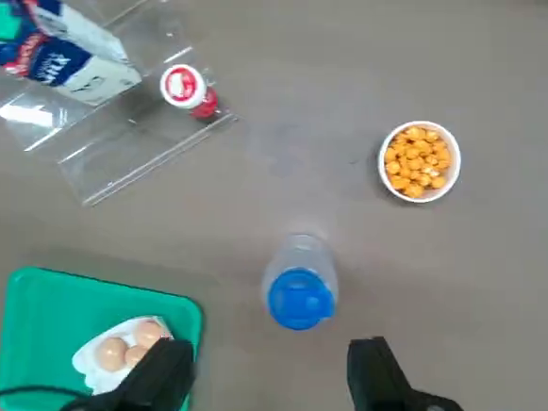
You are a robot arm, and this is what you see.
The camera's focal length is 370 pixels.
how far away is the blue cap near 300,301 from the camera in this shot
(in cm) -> About 36.7 cm.
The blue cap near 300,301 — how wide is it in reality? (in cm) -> About 6.2 cm.
